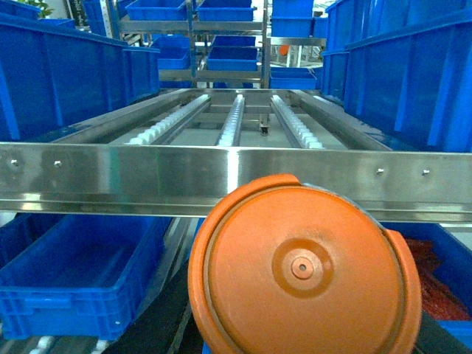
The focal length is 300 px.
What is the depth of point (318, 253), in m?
0.065
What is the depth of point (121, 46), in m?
0.734
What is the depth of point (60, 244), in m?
0.957
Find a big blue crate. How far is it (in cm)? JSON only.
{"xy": [74, 293], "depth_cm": 66.3}
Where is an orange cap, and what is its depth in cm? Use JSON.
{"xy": [296, 272], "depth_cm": 6.4}
